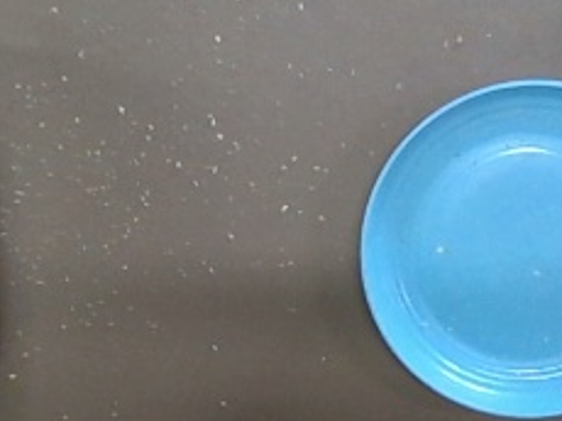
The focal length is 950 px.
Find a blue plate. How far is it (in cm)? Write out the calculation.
Position in the image: (531, 241)
Opposite edges: (532, 81), (532, 417)
Size in the image = 417 - 81 = 336 px
Real size ≈ 19.7 cm
Distance = focal length · real size / size in the image = 950 · 19.7 / 336 = 55.7 cm
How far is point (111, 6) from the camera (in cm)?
54.3
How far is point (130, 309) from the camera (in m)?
0.576
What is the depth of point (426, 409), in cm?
59.0
